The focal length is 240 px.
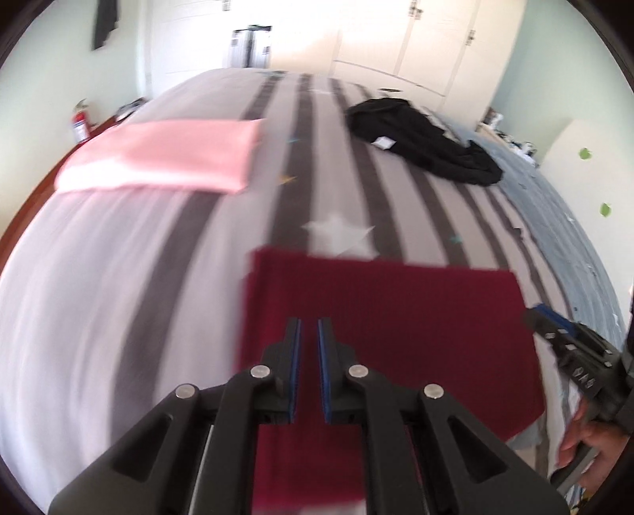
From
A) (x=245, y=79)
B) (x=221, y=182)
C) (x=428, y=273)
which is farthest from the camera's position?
(x=245, y=79)

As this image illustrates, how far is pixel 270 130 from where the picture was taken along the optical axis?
351 mm

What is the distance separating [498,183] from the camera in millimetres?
466

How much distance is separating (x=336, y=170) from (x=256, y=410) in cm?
29.8

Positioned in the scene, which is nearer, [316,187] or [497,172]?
[316,187]

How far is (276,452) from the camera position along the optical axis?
10.8 centimetres

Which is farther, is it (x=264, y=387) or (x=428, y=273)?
(x=428, y=273)

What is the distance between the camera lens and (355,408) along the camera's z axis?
0.062m

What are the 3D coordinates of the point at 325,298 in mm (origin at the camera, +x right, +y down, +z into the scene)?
(10, 26, 168)

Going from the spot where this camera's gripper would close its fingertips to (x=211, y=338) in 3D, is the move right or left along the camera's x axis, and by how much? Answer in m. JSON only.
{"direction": "left", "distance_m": 0.067}

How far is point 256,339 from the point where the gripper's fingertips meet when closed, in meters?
0.042

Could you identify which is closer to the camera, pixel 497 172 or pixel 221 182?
pixel 221 182

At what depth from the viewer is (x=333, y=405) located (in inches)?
2.50

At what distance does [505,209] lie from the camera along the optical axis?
380mm

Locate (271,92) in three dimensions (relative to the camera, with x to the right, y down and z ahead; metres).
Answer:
(-0.098, -0.419, 0.502)

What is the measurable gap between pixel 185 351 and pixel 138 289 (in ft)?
0.227

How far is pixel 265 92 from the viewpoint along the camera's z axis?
49.8cm

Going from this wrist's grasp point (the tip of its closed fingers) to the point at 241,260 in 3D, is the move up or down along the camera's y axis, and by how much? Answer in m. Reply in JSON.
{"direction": "up", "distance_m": 0.034}

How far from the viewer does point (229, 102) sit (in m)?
0.423

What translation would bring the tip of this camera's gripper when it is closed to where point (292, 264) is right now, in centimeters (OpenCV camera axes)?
(-1.3, -3.2, 4.8)

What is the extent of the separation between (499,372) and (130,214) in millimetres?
397

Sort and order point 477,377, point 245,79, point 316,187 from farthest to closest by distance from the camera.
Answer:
point 245,79
point 316,187
point 477,377

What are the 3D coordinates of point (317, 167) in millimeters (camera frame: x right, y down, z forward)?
(8, -120, 302)

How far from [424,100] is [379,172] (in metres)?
1.455

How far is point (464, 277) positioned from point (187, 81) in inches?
33.75

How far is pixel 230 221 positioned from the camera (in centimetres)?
21.7

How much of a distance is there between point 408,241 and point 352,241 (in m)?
0.068
